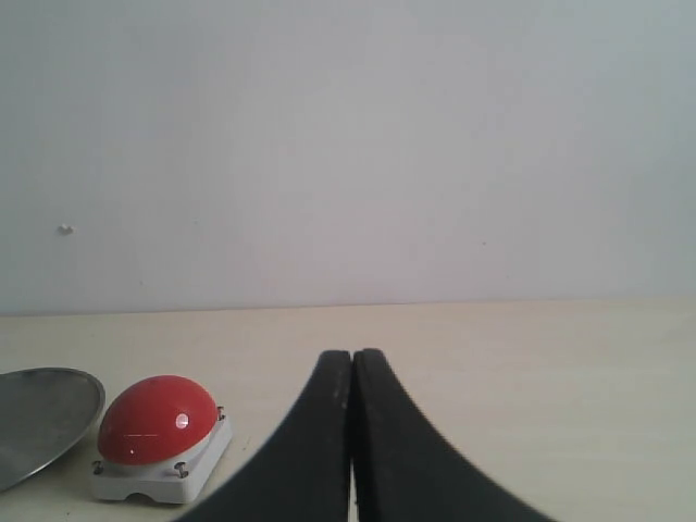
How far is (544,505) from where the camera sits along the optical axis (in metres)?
0.377

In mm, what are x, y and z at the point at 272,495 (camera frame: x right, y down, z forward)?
(-9, 31, 66)

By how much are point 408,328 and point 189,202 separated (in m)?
0.315

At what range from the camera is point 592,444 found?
1.414 ft

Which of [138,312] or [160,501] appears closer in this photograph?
[160,501]

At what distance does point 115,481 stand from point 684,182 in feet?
2.166

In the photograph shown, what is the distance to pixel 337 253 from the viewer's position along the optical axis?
2.270 ft

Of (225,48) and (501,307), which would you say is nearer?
(225,48)

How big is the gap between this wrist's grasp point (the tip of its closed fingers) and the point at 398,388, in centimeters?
2.5

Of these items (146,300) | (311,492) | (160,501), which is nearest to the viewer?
(311,492)

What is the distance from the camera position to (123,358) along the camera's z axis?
616 mm

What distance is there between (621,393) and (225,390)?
1.228 feet

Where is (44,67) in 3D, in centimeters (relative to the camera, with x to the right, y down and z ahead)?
(-35.2, -20.1, 63.1)

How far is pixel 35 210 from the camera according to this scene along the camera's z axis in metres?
0.695

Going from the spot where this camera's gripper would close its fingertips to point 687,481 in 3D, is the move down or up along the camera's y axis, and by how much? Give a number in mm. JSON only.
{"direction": "down", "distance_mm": 140}

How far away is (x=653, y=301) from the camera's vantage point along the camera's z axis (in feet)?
2.180

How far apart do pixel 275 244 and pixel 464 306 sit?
25.5cm

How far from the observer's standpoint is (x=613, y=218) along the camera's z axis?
65.4 centimetres

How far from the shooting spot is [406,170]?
25.53 inches

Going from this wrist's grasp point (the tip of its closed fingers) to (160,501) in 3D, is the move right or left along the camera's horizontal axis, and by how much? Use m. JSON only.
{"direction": "left", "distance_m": 0.137}

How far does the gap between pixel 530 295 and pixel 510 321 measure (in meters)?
0.075

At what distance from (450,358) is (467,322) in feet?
0.284

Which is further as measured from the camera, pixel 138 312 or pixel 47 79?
pixel 138 312

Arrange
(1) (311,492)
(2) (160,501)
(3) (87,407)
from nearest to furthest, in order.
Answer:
(1) (311,492), (2) (160,501), (3) (87,407)

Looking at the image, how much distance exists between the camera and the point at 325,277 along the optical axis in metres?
0.705

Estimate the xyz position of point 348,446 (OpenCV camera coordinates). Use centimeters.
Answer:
(0.0, 3.6, 9.4)

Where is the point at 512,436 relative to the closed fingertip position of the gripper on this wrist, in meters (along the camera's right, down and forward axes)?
(0.136, 0.128, 0.325)
